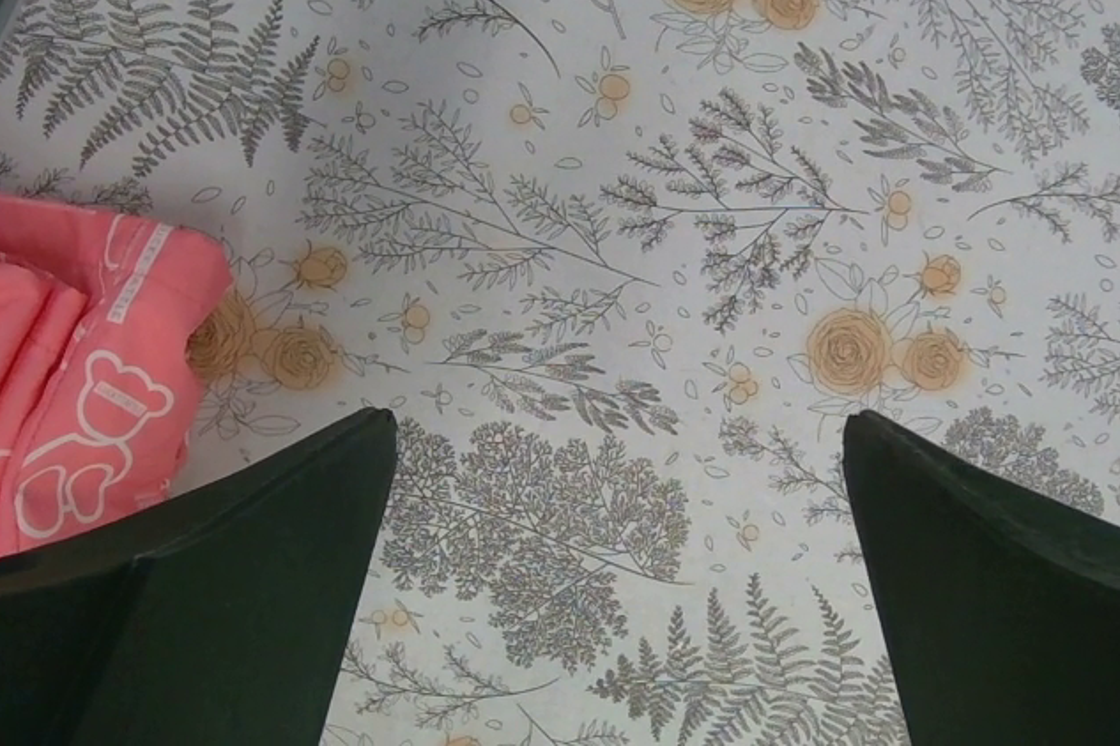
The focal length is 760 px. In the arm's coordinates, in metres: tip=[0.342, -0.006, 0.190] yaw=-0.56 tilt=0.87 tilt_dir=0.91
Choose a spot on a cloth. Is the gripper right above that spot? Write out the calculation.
Cloth: at (46, 296)
Spot straight below the gripper: (578, 370)
Gap right in the picture ≈ -0.183 m
Gap up in the picture ≈ 0.029 m
Picture right, in the arm's axes = (cos(yaw), sin(yaw)) = (cos(-0.56), sin(-0.56)) = (0.847, -0.531)
Picture up, in the arm's axes = (-sin(yaw), cos(yaw)) = (0.531, 0.847)
Move = gap right × picture right + gap up × picture up = -0.183 × (0.847, -0.531) + 0.029 × (0.531, 0.847) = (-0.140, 0.122) m
Target = tip + move = (0.342, -0.006) + (-0.140, 0.122) = (0.202, 0.116) m
Distance to move = √((-0.140)² + 0.122²) = 0.186 m
Lined up (within 0.02 m)? 0.186 ≥ 0.02, so no
